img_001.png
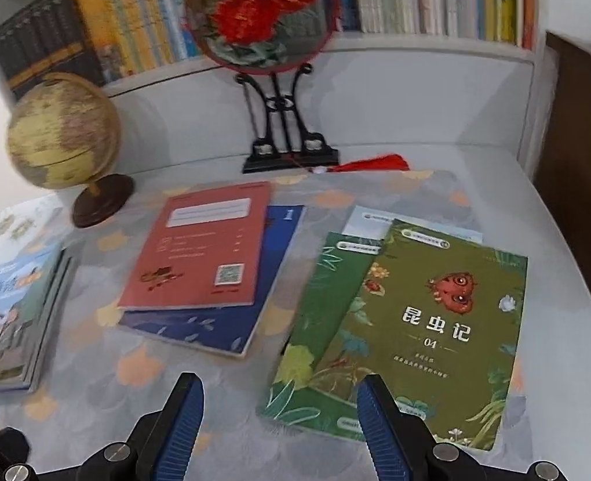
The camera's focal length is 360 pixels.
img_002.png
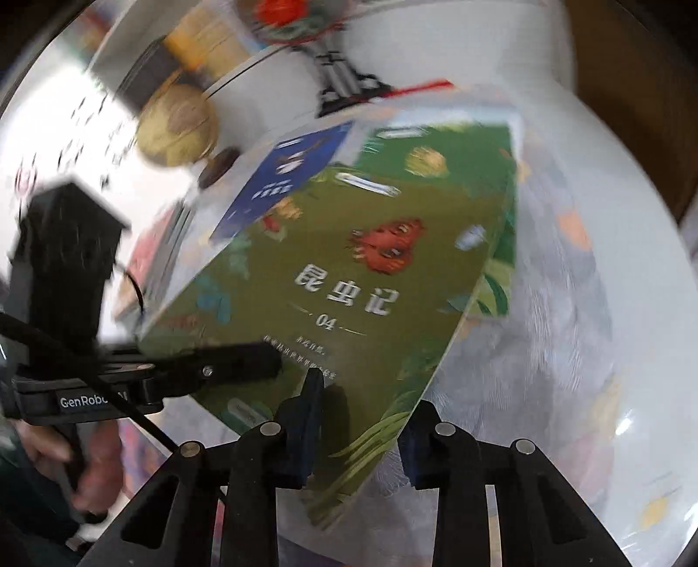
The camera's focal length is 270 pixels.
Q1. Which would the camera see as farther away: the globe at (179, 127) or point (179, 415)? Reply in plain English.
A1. Between point (179, 415) and the globe at (179, 127), the one that lies farther from the camera is the globe at (179, 127).

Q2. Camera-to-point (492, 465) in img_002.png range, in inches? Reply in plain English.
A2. Point (492, 465) in img_002.png is at a depth of 2.4 inches.

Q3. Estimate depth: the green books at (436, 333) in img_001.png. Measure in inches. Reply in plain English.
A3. The camera is separated from the green books at (436, 333) in img_001.png by 11.7 inches.

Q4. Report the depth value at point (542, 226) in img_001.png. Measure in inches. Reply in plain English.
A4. Looking through the camera, point (542, 226) in img_001.png is about 16.0 inches away.

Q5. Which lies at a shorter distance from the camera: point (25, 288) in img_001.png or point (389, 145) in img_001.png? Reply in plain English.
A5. From the camera's viewpoint, the closer of point (25, 288) in img_001.png and point (389, 145) in img_001.png is point (25, 288) in img_001.png.

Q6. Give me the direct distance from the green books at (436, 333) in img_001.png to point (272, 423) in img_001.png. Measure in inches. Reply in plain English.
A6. From the green books at (436, 333) in img_001.png to point (272, 423) in img_001.png it is 6.5 inches.

